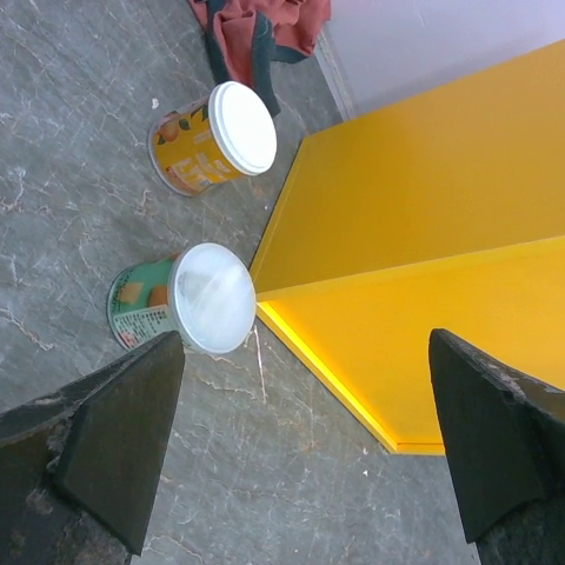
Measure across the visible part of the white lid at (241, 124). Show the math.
Real size ≈ 6.6 cm
Endpoints: (221, 84), (265, 171)
Size in the image = √((265 − 221)² + (171 − 84)²) = 97 px
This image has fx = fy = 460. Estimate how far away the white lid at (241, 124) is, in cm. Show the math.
Distance = focal length × real size / size in the image = 460 × 6.6 / 97 = 31.3 cm
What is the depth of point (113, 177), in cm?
31.3
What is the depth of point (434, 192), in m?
0.357
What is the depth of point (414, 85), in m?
0.614
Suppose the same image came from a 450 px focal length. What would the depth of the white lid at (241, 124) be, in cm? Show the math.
Distance = focal length × real size / size in the image = 450 × 6.6 / 97 = 30.6 cm
